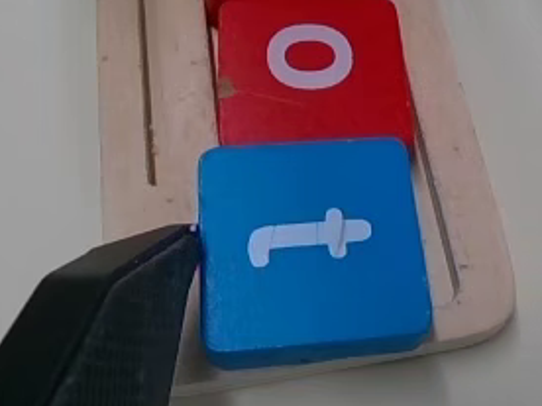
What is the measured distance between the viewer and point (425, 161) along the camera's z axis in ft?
0.429

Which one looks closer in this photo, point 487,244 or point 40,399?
point 40,399

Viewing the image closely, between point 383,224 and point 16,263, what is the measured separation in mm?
58

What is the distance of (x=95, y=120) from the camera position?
139mm

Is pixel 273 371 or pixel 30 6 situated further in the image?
pixel 30 6

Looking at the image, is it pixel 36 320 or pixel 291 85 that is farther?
pixel 291 85

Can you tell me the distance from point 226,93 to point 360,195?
0.098 ft

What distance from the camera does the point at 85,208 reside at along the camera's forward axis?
0.432 feet

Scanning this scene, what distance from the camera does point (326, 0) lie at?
0.136m

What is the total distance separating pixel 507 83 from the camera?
14.1 cm

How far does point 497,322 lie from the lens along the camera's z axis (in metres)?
0.119

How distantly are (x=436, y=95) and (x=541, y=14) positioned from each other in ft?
0.106

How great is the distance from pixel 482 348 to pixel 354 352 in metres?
0.024

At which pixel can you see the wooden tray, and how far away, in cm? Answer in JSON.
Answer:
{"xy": [140, 59], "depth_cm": 14.0}

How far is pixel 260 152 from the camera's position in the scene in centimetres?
11.7

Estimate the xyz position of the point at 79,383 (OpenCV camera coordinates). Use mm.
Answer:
(-16, 15, 69)

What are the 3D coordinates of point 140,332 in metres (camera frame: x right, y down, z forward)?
(-0.013, 0.013, 0.083)

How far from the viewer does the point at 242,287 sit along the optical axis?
4.24 inches
